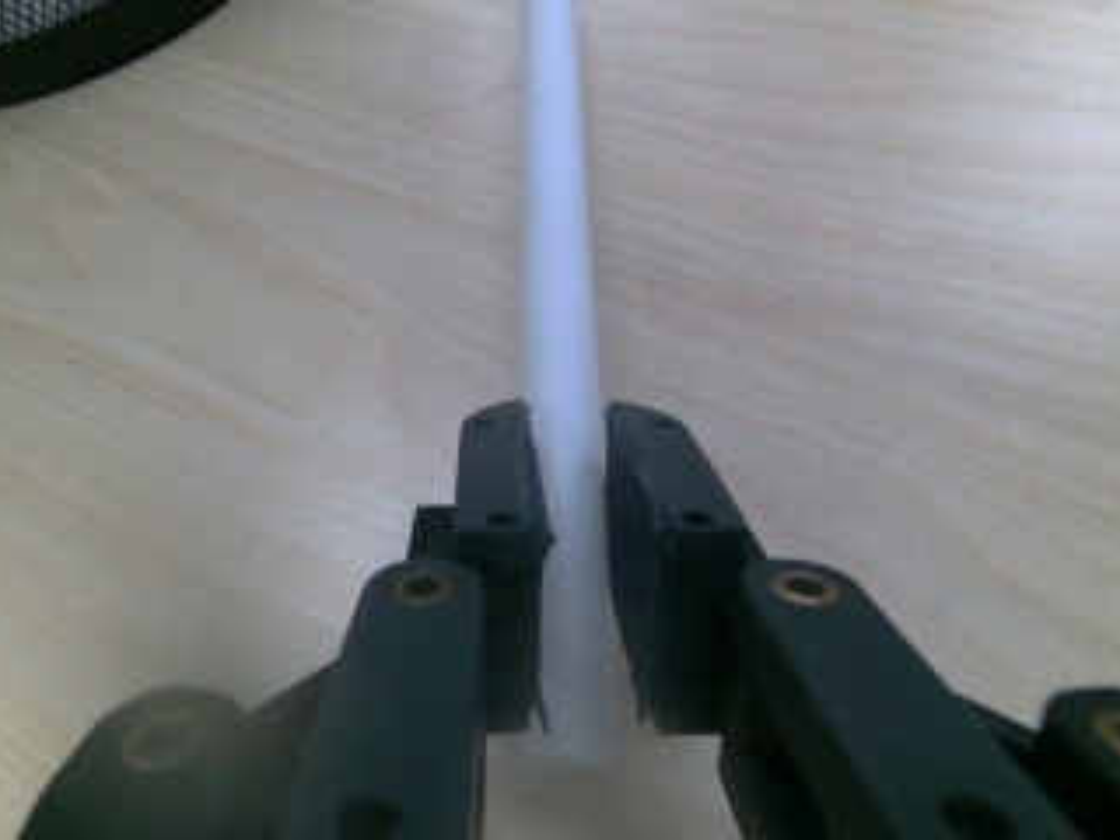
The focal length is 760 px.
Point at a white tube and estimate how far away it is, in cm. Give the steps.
Pixel: (561, 299)
Endpoints: (525, 383), (598, 379)
Span in the image = √((598 − 525)² + (383 − 379)²) = 73 px
Real span ≈ 1.2 cm
Distance from the camera = focal length × real span ÷ span in the image = 760 × 1.2 ÷ 73 = 12.5 cm
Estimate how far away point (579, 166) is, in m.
0.164
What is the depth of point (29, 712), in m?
0.127
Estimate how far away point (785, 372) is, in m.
0.144
